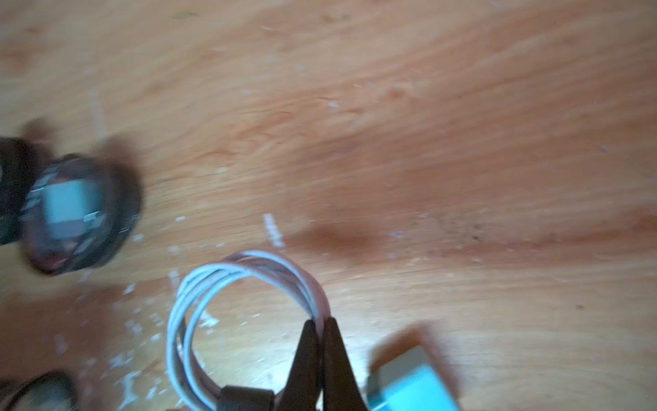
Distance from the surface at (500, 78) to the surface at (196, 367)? approximately 22.9 centimetres
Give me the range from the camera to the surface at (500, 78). approximately 15.1 centimetres
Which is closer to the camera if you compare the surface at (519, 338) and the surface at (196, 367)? the surface at (196, 367)
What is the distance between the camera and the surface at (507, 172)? approximately 14.6 centimetres
